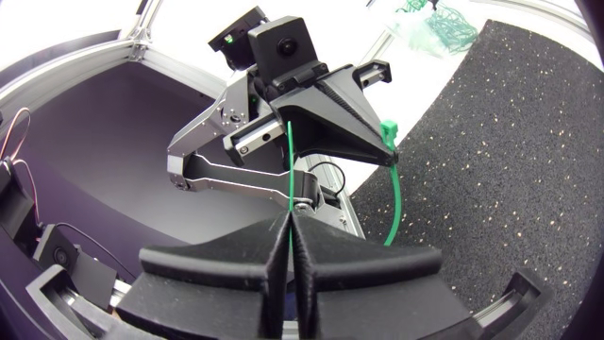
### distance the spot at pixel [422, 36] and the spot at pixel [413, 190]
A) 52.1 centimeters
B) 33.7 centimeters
B

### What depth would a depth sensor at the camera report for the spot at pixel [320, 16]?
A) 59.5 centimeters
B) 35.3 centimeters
A

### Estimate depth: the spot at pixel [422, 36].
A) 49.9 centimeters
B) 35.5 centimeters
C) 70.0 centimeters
B

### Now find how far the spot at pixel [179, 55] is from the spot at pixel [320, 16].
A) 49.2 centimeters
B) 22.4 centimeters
A

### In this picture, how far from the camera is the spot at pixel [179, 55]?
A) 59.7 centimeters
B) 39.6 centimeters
A

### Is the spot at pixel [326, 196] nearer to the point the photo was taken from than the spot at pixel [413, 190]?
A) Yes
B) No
B

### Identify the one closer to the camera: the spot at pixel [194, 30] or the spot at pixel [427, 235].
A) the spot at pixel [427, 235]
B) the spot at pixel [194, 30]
A

